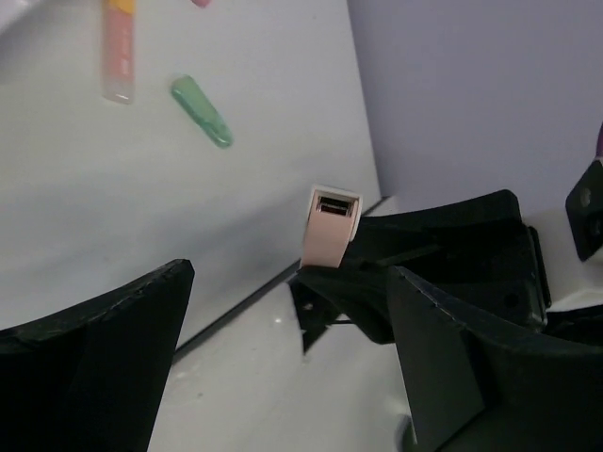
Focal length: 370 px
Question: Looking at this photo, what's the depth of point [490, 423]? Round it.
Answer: 7 cm

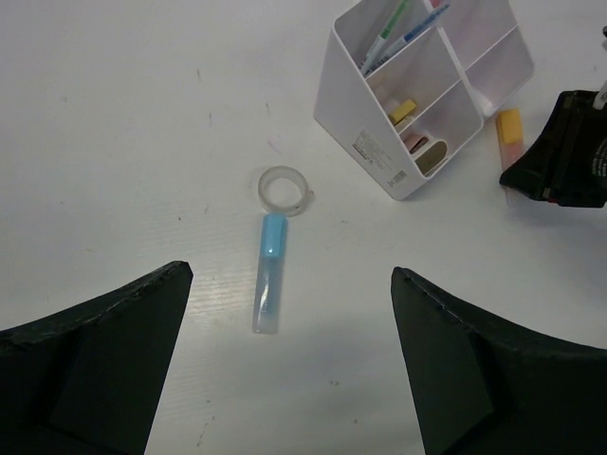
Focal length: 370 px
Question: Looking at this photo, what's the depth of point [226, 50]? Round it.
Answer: 42 cm

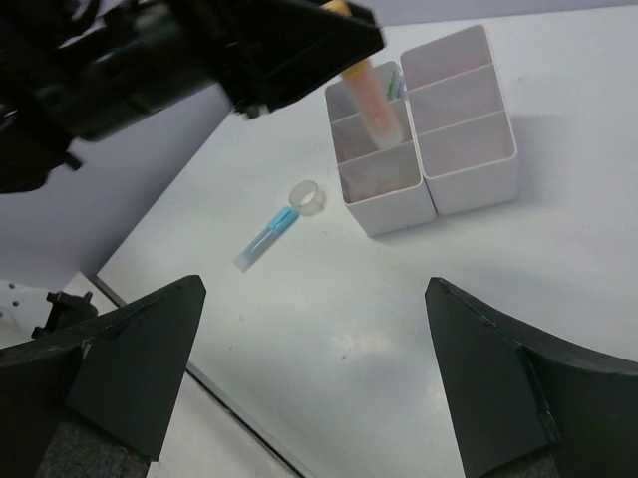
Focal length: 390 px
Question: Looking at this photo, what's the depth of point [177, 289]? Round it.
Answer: 13 cm

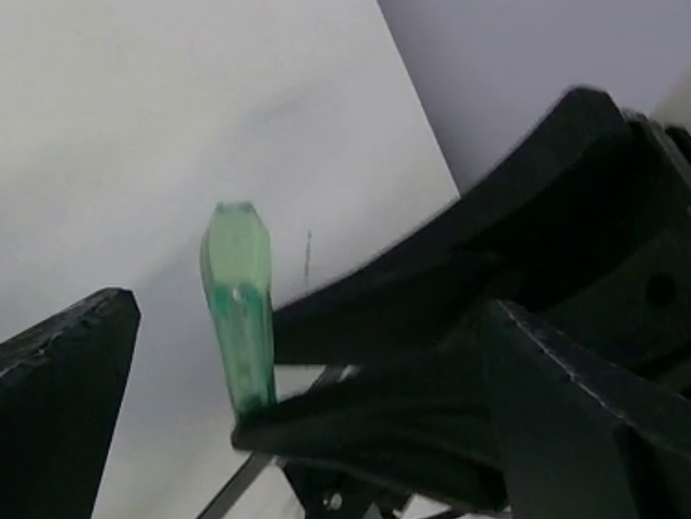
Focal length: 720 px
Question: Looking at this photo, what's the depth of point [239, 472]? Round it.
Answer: 44 cm

